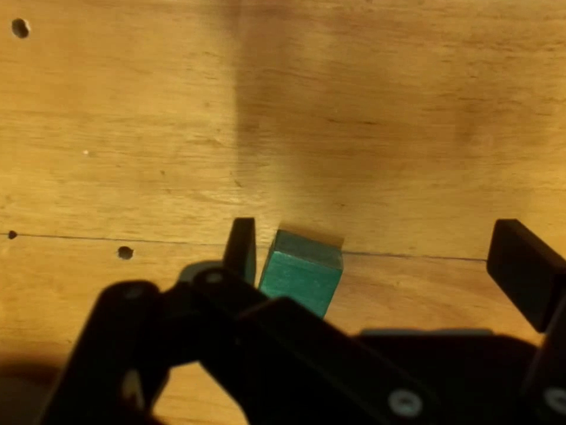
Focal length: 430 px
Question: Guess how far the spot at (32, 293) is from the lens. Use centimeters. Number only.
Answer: 27.2

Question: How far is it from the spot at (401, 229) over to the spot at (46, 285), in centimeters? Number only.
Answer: 21.5

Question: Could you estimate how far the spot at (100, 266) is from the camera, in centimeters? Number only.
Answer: 26.1

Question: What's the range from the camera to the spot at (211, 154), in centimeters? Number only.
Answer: 23.2

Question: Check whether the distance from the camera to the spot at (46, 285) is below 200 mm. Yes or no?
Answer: No.

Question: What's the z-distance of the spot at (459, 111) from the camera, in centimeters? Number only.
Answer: 21.4

